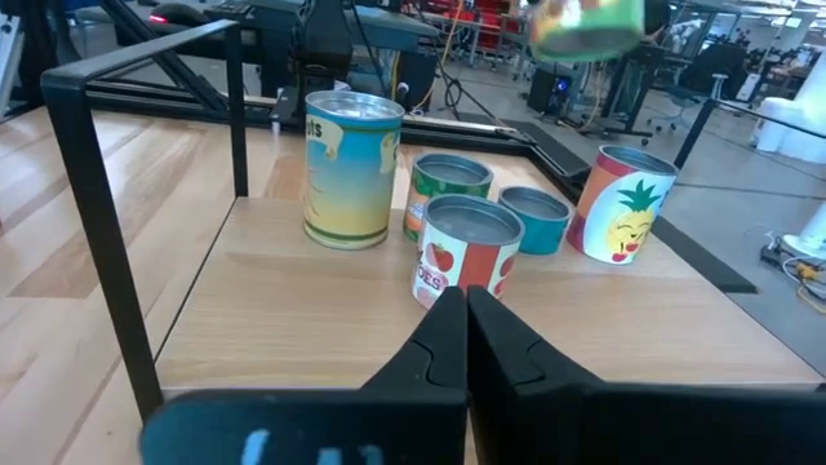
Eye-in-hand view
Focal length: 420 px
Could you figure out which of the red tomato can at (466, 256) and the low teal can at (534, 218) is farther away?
The low teal can

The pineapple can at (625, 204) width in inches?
2.3 inches

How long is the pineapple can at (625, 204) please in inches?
3.9 inches

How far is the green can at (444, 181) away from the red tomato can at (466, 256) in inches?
3.2 inches

